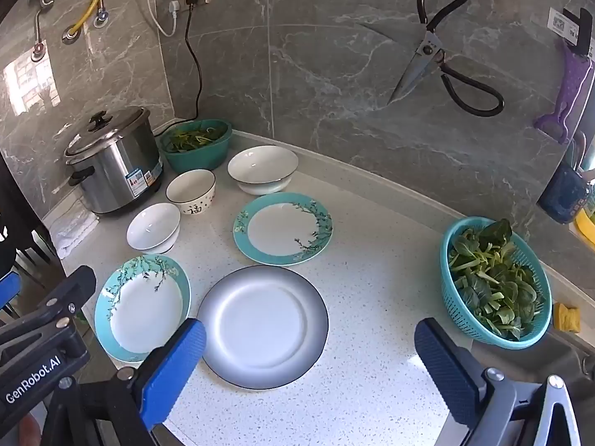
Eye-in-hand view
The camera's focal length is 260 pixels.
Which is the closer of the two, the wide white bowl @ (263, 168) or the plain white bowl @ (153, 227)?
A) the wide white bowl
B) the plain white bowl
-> B
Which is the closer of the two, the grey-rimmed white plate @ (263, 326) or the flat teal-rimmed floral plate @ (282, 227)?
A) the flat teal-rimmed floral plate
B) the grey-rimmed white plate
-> B
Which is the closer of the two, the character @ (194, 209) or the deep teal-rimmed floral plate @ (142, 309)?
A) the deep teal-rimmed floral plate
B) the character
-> A
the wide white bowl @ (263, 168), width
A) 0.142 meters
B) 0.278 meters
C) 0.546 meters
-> A
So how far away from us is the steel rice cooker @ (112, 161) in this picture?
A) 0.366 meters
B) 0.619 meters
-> A
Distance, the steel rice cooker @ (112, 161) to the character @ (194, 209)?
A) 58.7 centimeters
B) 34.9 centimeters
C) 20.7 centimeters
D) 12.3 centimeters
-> C
